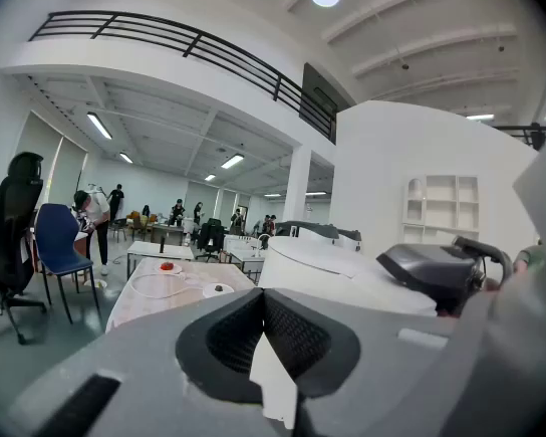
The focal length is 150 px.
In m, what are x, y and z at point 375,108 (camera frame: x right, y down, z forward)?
(2.098, -2.172, 2.331)

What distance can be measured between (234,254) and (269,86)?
2865 millimetres

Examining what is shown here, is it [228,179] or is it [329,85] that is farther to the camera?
[228,179]

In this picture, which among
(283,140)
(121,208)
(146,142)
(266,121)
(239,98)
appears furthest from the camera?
(121,208)

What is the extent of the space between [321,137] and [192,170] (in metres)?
4.581

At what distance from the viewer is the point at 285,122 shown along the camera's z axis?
7.015 ft

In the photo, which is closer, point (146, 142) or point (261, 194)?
point (146, 142)

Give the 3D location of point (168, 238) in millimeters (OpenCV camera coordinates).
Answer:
(-2652, 525, 3341)

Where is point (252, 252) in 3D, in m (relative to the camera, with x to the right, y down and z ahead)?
(-0.315, 0.530, 2.298)

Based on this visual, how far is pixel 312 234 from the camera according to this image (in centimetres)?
149.7

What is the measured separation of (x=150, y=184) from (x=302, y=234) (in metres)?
5.745

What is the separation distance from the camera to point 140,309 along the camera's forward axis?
0.369m

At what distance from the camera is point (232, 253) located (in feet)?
7.210

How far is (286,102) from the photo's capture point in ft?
7.641

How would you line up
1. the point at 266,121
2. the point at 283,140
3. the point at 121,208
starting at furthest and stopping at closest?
the point at 121,208
the point at 283,140
the point at 266,121

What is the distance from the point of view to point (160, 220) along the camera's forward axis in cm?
351.9

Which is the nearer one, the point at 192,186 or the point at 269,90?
the point at 269,90

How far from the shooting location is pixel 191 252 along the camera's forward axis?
1.687 m

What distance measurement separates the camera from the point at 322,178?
4.505 metres

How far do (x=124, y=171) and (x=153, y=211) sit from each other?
1859mm

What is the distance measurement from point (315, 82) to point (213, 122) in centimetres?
321.6

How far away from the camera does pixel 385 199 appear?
2162 millimetres

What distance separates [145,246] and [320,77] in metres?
5.340
